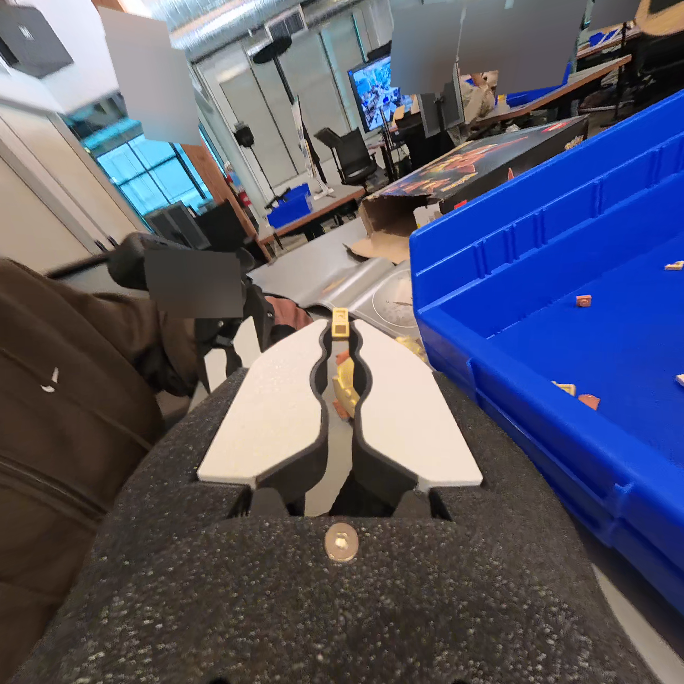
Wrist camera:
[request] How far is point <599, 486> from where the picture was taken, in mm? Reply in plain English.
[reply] Point <599, 486> appears at a camera distance of 104 mm.
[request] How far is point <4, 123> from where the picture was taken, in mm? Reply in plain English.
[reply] Point <4, 123> appears at a camera distance of 2418 mm.
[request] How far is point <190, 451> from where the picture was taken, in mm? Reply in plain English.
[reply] Point <190, 451> appears at a camera distance of 68 mm.
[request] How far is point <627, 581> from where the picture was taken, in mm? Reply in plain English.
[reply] Point <627, 581> appears at a camera distance of 124 mm.
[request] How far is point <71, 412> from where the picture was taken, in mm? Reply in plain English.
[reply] Point <71, 412> appears at a camera distance of 276 mm.
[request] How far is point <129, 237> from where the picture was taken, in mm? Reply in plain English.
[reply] Point <129, 237> appears at a camera distance of 208 mm.
